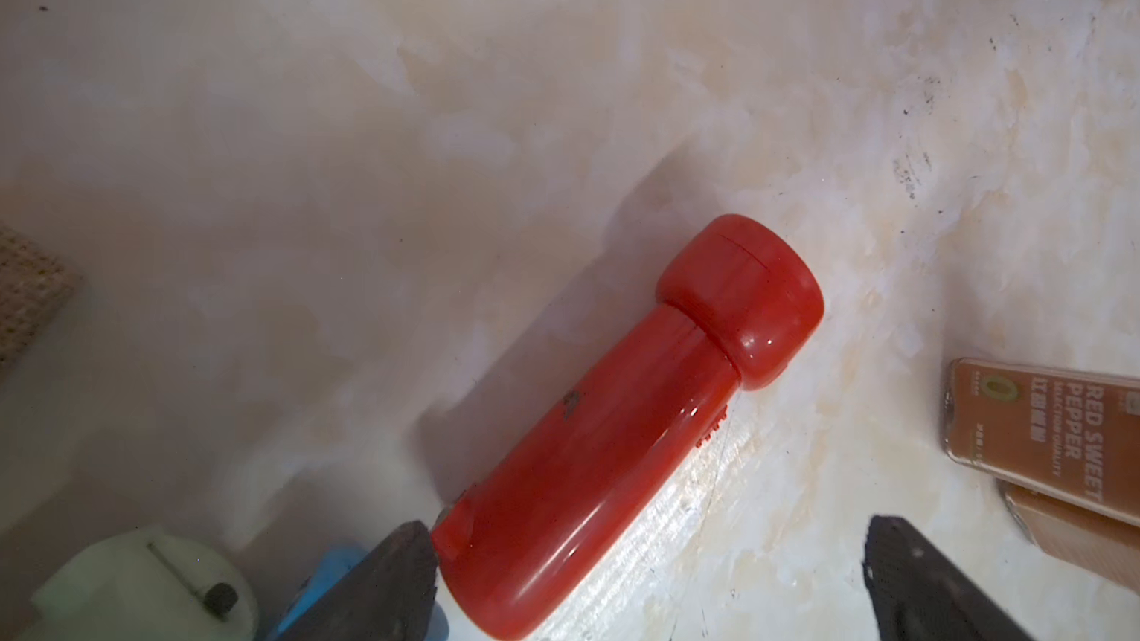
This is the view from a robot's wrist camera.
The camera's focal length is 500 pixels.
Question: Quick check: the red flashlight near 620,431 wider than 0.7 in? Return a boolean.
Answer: true

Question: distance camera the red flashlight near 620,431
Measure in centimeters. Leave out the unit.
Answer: 13.1

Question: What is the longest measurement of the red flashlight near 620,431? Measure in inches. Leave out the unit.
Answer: 4.7

